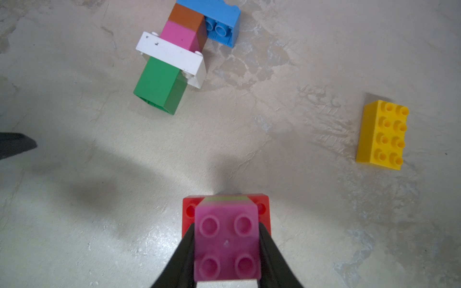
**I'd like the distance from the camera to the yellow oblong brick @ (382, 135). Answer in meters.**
Somewhere near 0.166 meters.

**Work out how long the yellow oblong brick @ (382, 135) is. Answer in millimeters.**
It's 64 millimeters long.

